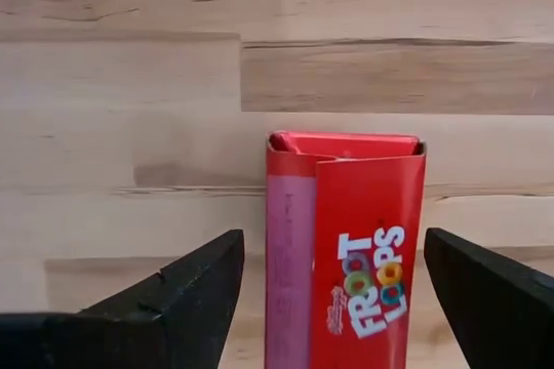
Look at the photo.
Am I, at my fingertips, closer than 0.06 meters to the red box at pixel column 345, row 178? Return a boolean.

True

